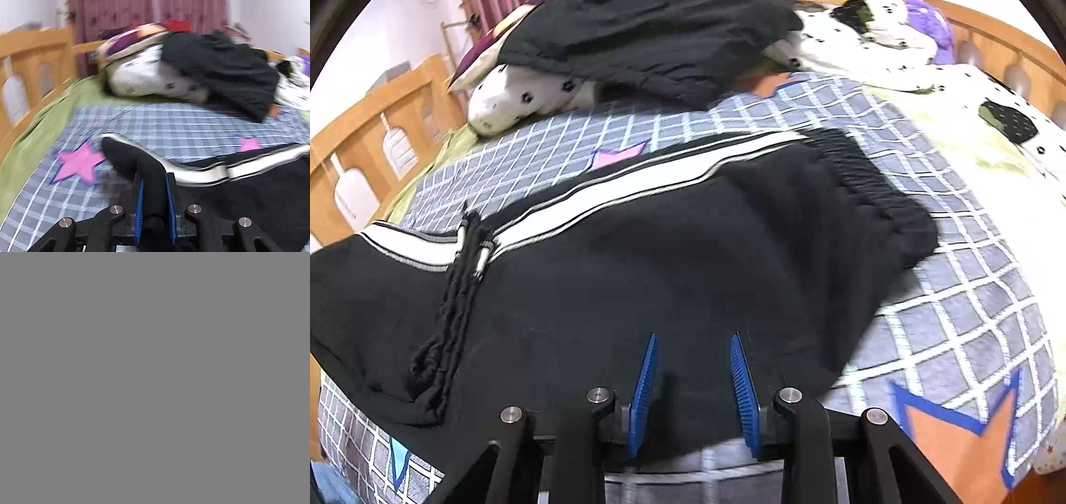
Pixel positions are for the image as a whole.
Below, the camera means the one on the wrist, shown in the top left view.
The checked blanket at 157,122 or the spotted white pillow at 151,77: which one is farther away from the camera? The spotted white pillow.
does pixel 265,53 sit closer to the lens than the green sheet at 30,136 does Nope.
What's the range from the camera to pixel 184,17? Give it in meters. 1.987 meters.
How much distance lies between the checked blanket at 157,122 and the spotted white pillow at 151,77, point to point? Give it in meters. 0.194 meters.
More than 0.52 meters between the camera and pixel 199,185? Nope.
